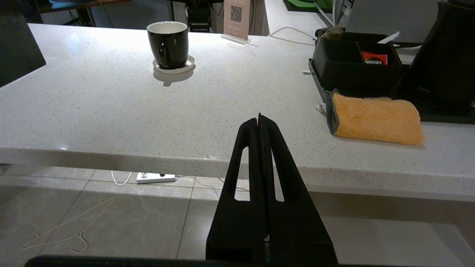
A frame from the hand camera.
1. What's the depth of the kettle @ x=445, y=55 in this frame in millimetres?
445
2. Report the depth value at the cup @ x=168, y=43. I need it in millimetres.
514
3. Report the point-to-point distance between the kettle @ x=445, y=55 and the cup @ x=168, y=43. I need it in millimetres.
546
